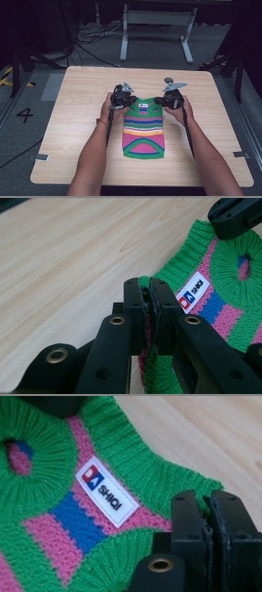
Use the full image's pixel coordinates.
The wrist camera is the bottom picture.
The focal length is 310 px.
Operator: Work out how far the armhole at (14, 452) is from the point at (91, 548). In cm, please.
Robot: Approximately 7.9 centimetres.
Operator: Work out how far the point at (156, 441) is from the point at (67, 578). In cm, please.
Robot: Approximately 11.1 centimetres.
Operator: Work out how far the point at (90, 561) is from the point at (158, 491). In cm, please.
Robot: Approximately 4.2 centimetres.
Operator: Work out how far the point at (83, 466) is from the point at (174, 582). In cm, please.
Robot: Approximately 10.8 centimetres.
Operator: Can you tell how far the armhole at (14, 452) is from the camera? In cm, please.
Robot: Approximately 18.1 centimetres.
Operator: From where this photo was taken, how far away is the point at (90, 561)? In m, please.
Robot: Approximately 0.133 metres.
